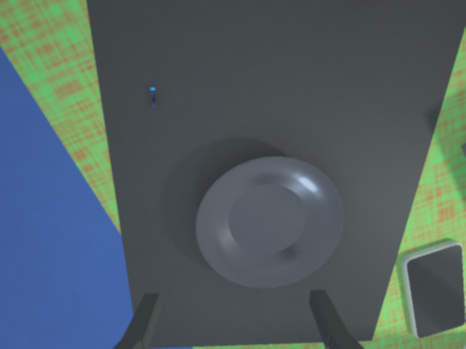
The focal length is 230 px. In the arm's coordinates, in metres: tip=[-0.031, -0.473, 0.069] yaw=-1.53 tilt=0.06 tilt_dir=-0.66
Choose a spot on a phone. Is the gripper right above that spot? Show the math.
Phone: pixel (435, 289)
Where the gripper would land: (228, 199)
Gap right in the image ≈ 0.272 m
Gap up in the image ≈ -0.142 m
Image right, in the arm's axes = (cos(yaw), sin(yaw)) = (cos(-1.53), sin(-1.53)) = (0.041, -0.999)
Image up, in the arm's axes = (-sin(yaw), cos(yaw)) = (0.999, 0.041)
Move = gap right * image right + gap up * image up = 0.272 * (0.041, -0.999) + (-0.142) * (0.999, 0.041) = (-0.131, -0.278) m
Goal = tip + move = (-0.031, -0.473) + (-0.131, -0.278) = (-0.162, -0.751) m
Length of the move = sqrt((-0.131)^2 + (-0.278)^2) = 0.307 m
Lined up (within 0.02 m)? 0.307 >= 0.02, so no
